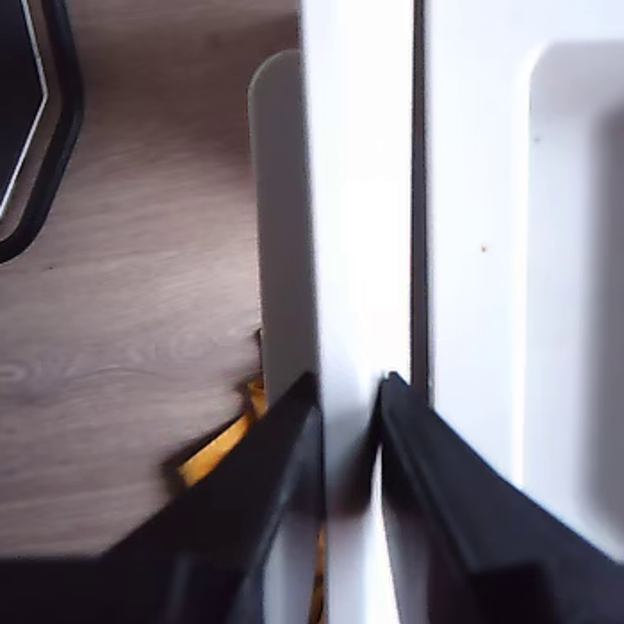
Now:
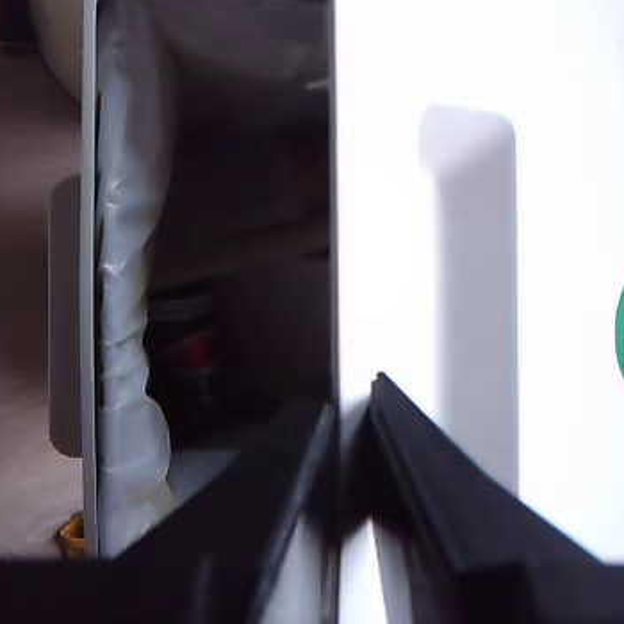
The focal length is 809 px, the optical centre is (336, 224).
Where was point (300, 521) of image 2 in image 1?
on the gripper
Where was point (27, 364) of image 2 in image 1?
[242, 153]
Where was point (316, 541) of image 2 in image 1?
on the gripper
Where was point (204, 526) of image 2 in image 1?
on the gripper
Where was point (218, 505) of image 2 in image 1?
on the gripper
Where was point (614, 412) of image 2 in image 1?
out of view
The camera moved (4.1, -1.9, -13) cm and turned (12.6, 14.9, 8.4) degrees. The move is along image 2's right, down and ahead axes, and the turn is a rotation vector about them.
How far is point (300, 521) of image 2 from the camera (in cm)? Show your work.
Match in image 1: it moves with the camera, so can't triangulate
Depth by eye ~ 9.2 cm
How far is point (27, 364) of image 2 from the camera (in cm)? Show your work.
Match in image 1: (242, 153)
Lens distortion: small
Without the rotation = (242, 153) rotated by (-12.6, -14.9, -8.4) degrees = (19, 365)
Shift in x = 19 - 27 = -8 px, too small to triangulate
Depth by eye ~ 87.9 cm
